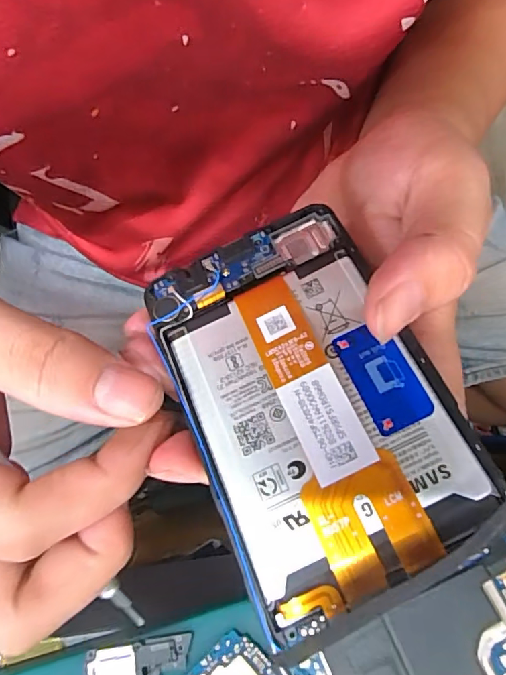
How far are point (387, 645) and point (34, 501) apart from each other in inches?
3.82

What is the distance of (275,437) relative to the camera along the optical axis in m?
0.140

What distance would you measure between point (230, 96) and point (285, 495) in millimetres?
204

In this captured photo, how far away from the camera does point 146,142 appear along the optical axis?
0.893 feet

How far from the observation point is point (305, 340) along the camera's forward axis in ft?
0.479

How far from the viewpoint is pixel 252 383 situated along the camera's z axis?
149 mm

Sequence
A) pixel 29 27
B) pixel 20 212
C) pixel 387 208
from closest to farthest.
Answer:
pixel 387 208 → pixel 29 27 → pixel 20 212

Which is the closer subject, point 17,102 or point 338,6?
point 338,6

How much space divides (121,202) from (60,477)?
0.694ft

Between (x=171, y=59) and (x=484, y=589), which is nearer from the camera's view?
(x=484, y=589)

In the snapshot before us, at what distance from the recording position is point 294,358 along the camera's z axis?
5.71 inches

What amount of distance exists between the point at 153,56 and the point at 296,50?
6.5cm

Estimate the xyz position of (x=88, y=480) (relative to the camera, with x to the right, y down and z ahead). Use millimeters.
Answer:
(-46, 41, 139)

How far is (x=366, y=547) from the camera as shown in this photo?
0.401 feet

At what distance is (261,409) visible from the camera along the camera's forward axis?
0.145 m

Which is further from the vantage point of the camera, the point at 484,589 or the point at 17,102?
the point at 17,102

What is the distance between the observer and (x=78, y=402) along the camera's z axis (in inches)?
5.41

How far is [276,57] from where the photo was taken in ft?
0.735

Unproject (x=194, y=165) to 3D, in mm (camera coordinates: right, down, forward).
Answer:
(-34, -101, 290)

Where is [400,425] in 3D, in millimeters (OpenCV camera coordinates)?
(42, 25, 133)

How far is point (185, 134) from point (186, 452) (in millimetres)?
193

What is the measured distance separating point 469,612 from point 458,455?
0.037 meters

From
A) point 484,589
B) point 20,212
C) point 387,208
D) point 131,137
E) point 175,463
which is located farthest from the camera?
point 20,212
